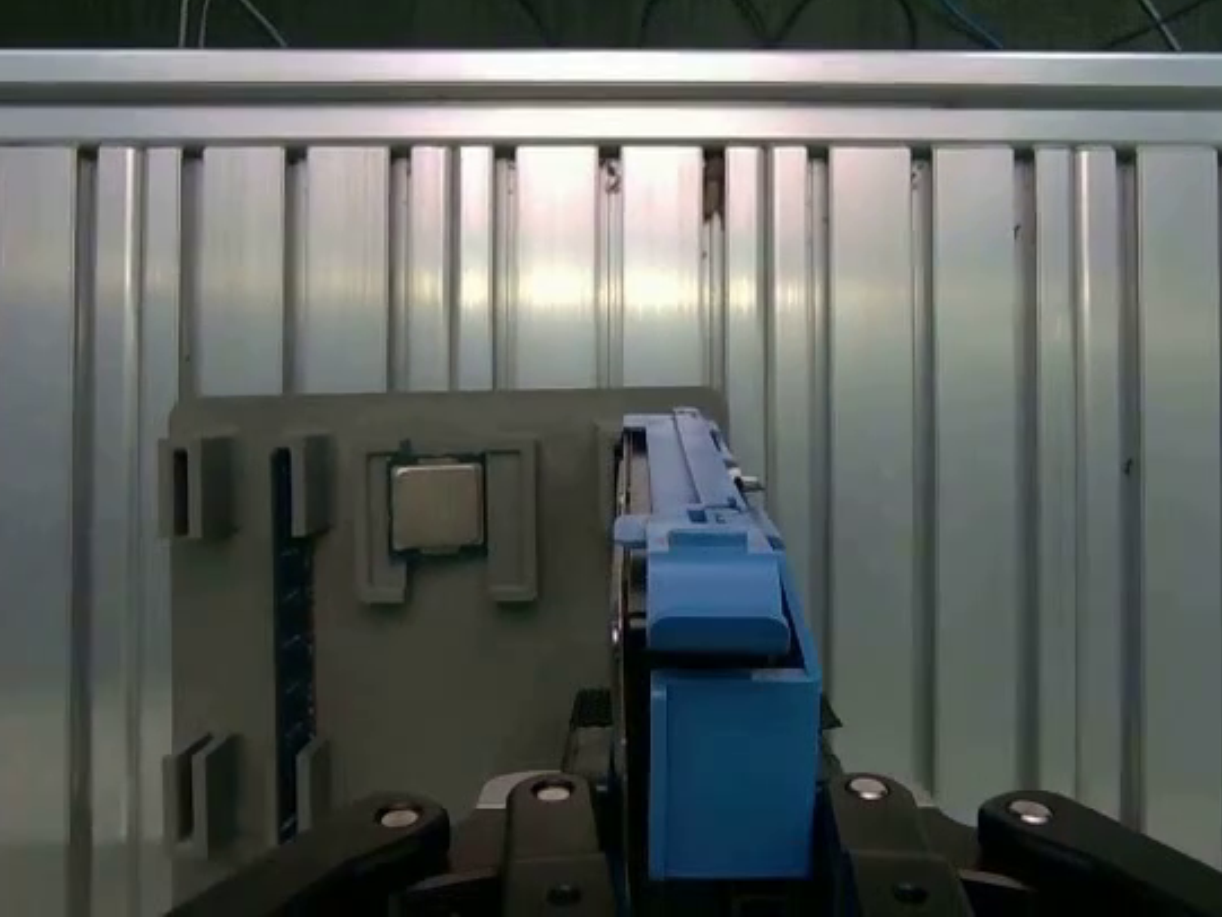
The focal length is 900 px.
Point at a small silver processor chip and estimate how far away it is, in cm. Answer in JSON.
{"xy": [434, 502], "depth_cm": 32.1}
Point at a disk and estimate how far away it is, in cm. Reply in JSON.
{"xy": [710, 671], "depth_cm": 11.4}
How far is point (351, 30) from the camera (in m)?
1.187
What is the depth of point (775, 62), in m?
0.342
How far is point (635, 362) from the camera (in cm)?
34.1
